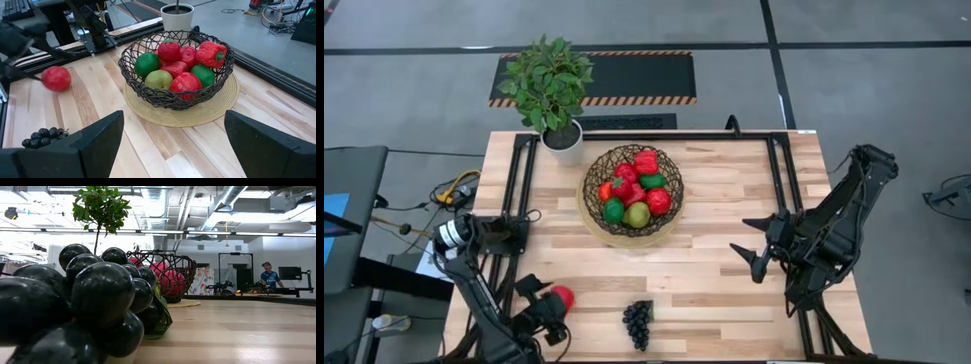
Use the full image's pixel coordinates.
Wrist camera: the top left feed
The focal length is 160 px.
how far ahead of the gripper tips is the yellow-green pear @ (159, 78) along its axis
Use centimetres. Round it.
The yellow-green pear @ (159, 78) is 31 centimetres ahead.
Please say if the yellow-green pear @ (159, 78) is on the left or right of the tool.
Left, that's it.
